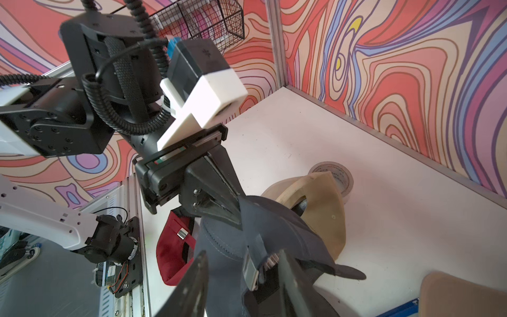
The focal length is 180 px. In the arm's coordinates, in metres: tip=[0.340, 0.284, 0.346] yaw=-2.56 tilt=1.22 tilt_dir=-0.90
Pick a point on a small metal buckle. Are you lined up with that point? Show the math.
Small metal buckle: pixel (182, 233)
Spot straight below the gripper: (289, 312)
Offset right in the picture ≈ -0.231 m
Offset up in the picture ≈ 0.137 m
Picture right, in the arm's axes = (cos(yaw), sin(yaw)) = (cos(-2.56), sin(-2.56)) = (-0.836, -0.549)
Picture up, in the arm's axes = (-sin(yaw), cos(yaw)) = (0.549, -0.836)
Move = offset right × picture right + offset up × picture up = -0.231 × (-0.836, -0.549) + 0.137 × (0.549, -0.836) = (0.268, 0.012) m
New position = tip + move = (0.340, 0.284) + (0.268, 0.012) = (0.608, 0.296) m
Length of the move = √(0.268² + 0.012²) = 0.268 m
Lined up (within 0.02 m)? 0.268 ≥ 0.02, so no
